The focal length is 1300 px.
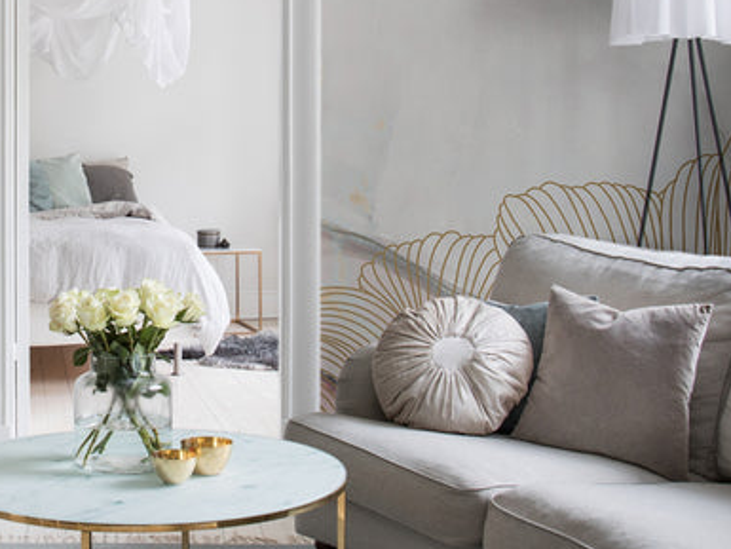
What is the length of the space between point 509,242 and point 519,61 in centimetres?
59

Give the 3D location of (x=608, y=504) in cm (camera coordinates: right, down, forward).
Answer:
(43, 42, 253)

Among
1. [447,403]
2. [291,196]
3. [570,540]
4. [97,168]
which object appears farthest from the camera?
[97,168]

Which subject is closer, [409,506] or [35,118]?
[409,506]

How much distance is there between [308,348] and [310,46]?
38.3 inches

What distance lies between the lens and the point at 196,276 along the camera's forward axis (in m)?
5.74

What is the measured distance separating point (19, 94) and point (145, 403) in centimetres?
186

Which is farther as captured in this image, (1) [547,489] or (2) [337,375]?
(2) [337,375]

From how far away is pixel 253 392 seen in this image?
5.62 meters

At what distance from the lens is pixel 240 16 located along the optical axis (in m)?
7.66

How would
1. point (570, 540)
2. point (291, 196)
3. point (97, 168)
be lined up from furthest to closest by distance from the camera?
1. point (97, 168)
2. point (291, 196)
3. point (570, 540)

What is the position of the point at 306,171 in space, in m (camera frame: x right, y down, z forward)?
(-0.19, -0.33, 4.20)

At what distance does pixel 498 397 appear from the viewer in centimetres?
314

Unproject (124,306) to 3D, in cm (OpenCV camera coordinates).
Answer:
(-47, 6, 251)

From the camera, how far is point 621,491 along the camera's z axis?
2658 millimetres

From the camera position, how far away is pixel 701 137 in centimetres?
440

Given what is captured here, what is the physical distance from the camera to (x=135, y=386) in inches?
101

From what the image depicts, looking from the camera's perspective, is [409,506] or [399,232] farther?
[399,232]

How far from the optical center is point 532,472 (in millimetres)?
2822

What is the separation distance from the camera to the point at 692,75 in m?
4.21

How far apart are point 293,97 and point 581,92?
0.94 m

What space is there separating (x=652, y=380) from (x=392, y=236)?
1.48m

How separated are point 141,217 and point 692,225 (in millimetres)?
2872
